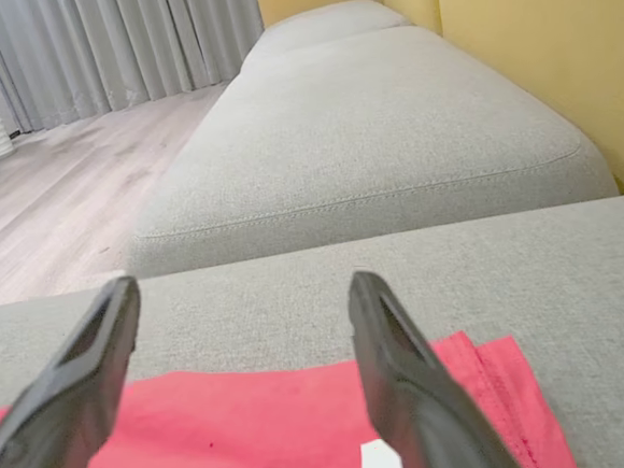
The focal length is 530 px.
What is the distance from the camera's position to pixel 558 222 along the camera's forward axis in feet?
1.229

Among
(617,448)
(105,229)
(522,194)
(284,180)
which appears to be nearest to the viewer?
(617,448)

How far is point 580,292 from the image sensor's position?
0.288 meters

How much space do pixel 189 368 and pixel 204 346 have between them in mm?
20

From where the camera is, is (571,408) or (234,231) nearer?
(571,408)

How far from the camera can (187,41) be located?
135.79 inches

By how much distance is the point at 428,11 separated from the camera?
1527 millimetres

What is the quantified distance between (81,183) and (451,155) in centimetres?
187.9

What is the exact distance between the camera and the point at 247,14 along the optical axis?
3391 mm

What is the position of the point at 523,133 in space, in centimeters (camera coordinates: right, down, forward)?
(22.3, -10.7, 60.3)

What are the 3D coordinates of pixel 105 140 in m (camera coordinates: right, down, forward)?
(-1.108, -0.508, 2.746)

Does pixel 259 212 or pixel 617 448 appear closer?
pixel 617 448

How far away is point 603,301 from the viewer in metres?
0.276

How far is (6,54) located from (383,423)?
164.14 inches

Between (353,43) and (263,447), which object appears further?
(353,43)

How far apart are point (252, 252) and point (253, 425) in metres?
0.369

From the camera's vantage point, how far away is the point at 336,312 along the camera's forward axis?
0.307 metres

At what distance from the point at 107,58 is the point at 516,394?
3.803 metres

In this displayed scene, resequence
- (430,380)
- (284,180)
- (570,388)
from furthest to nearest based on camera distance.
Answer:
(284,180) → (570,388) → (430,380)

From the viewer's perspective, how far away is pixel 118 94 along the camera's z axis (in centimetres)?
358.0

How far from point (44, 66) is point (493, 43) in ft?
11.116

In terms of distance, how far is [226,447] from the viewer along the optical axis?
0.211 metres

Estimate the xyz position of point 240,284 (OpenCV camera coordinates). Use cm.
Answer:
(-5.1, 3.6, 37.0)
